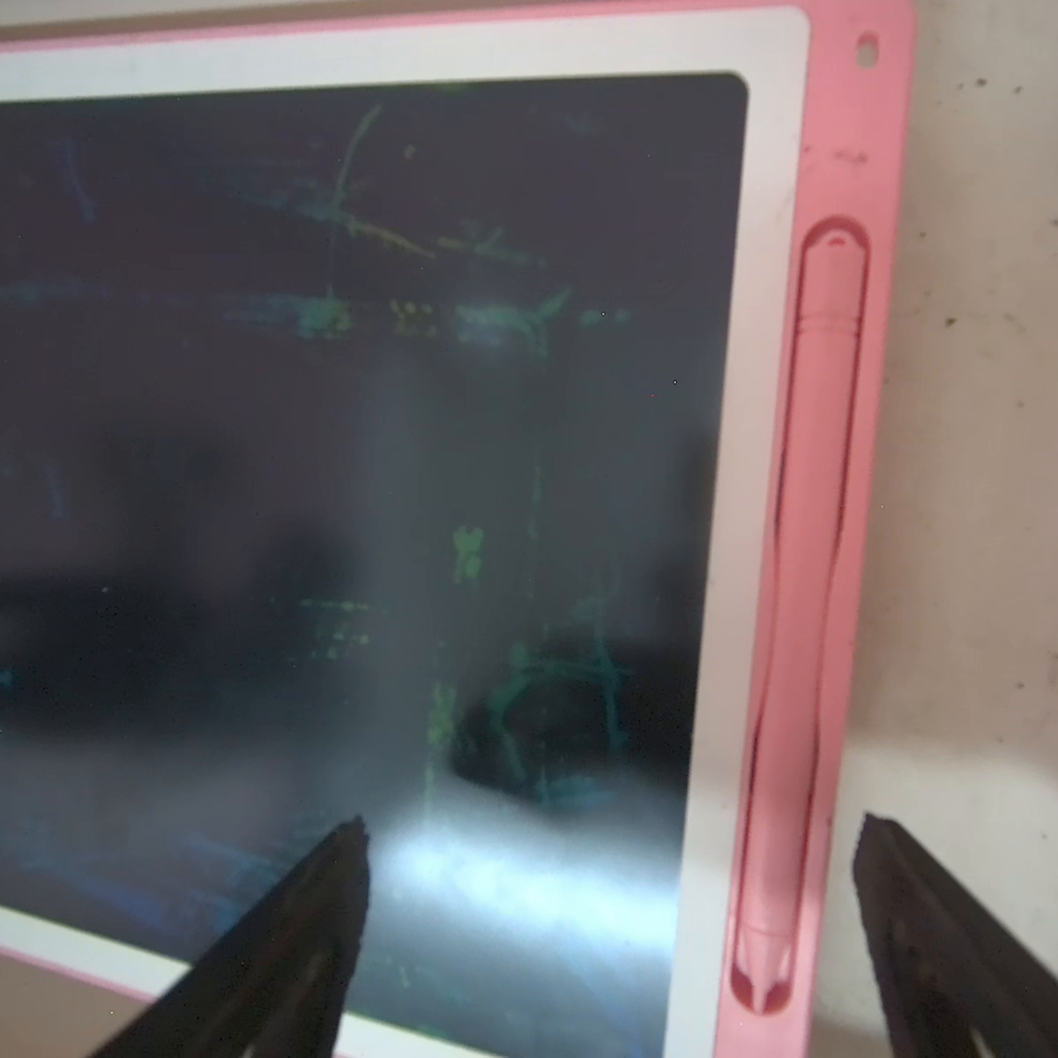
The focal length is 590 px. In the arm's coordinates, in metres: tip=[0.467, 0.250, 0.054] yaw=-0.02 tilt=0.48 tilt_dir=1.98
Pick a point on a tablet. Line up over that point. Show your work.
Tablet: at (275, 346)
Where the gripper would land: (621, 830)
Error right in the image ≈ -0.066 m
Error up in the image ≈ 0.080 m
Image right, in the arm's axes = (cos(yaw), sin(yaw)) = (cos(-0.02), sin(-0.02)) = (1.000, -0.020)
Image up, in the arm's axes = (-sin(yaw), cos(yaw)) = (0.020, 1.000)
Move = error right · image right + error up · image up = -0.066 · (1.000, -0.020) + 0.080 · (0.020, 1.000) = (-0.064, 0.081) m
New position = tip + move = (0.467, 0.250) + (-0.064, 0.081) = (0.403, 0.331) m
Distance to move = √((-0.064)² + 0.081²) = 0.103 m
Lined up before the move (within 0.02 m)? 0.103 ≥ 0.02, so no
